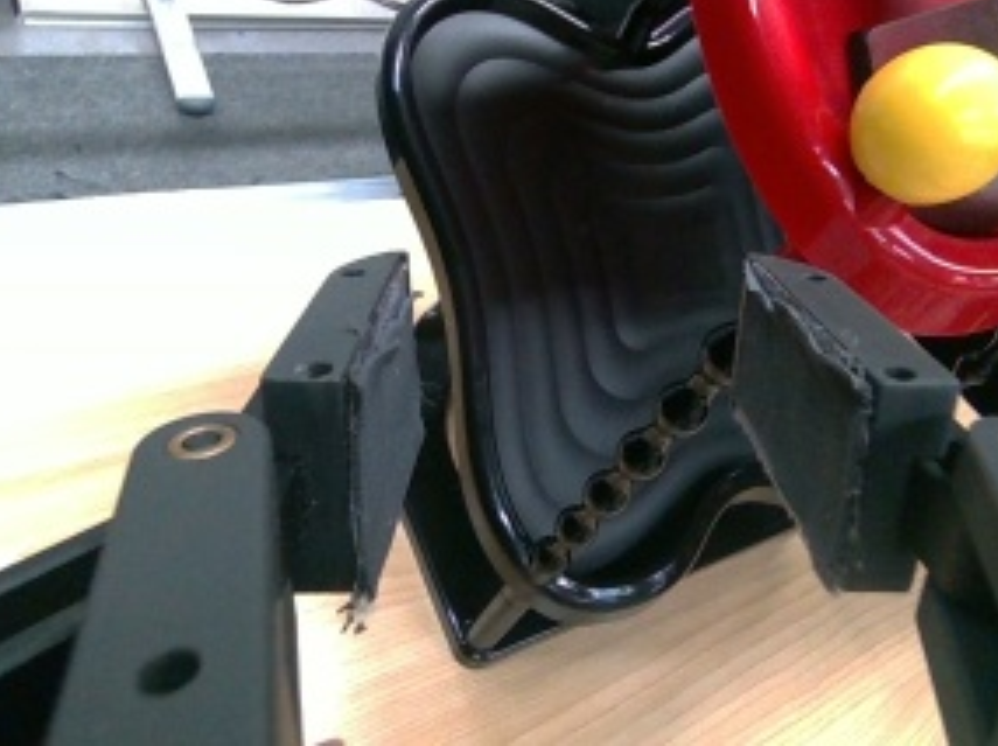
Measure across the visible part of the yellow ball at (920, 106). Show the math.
True size ≈ 3.0 cm
Endpoints: (881, 67), (990, 176)
Size in the image = √((990 - 881)² + (176 - 67)²) = 154 px
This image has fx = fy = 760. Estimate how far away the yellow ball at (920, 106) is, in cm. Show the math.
Depth = focal length × true size / size in the image = 760 × 3.0 / 154 = 14.8 cm
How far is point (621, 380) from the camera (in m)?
0.377
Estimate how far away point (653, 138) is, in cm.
41.6
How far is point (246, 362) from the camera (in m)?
0.454
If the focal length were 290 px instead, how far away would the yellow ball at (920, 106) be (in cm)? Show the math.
Depth = focal length × true size / size in the image = 290 × 3.0 / 154 = 5.6 cm
